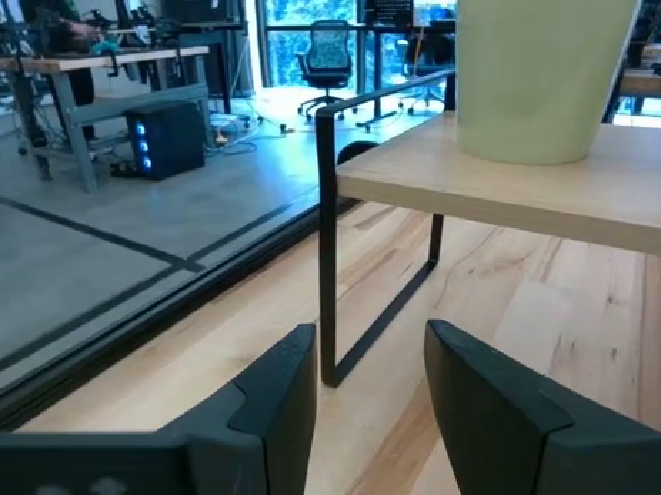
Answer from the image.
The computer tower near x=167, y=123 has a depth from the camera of 10.4 feet.
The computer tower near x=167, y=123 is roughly 1.7 feet across.
